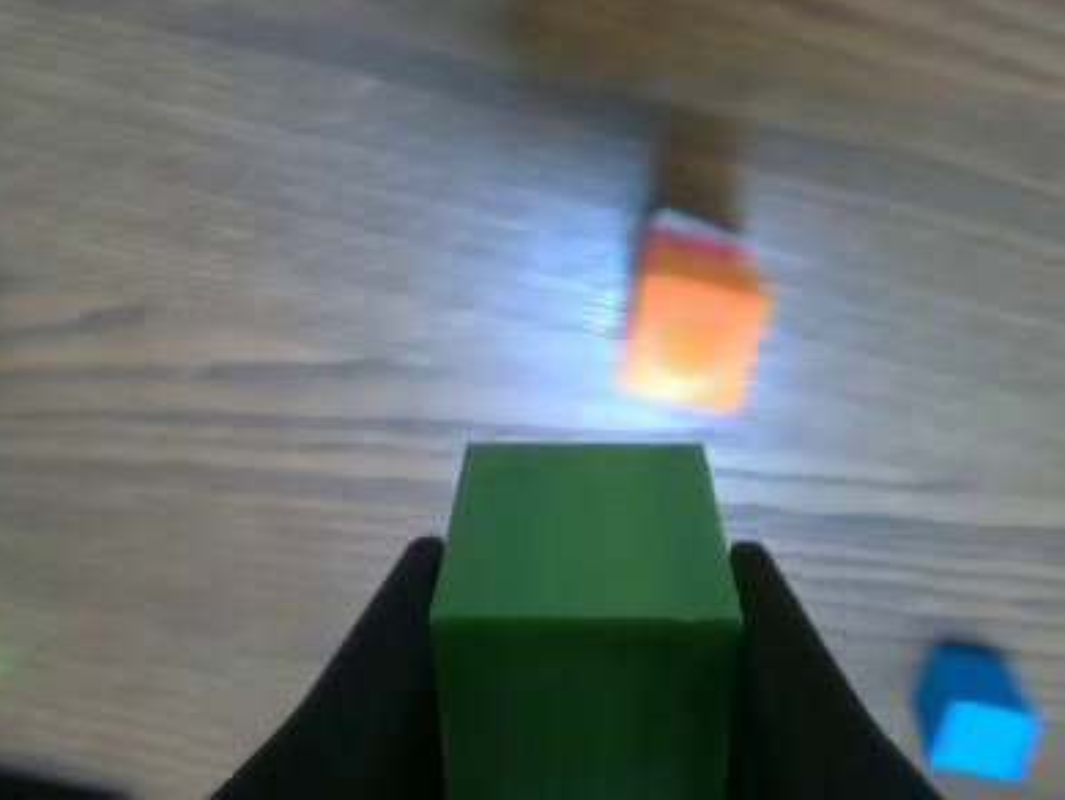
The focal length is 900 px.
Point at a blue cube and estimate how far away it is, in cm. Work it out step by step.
Position in the image: (973, 710)
Edges: (912, 699), (1039, 720)
Span in pixels = sqrt((1039 - 912)^2 + (720 - 699)^2) = 129 px
Real span: about 3.7 cm
Distance = focal length * real span / span in pixels = 900 * 3.7 / 129 = 25.8 cm
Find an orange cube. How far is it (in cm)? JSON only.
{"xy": [685, 319], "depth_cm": 21.9}
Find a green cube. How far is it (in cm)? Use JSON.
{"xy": [584, 532], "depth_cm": 8.6}
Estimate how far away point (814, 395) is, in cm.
26.6
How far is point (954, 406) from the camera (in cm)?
26.4
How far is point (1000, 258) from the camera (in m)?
0.25
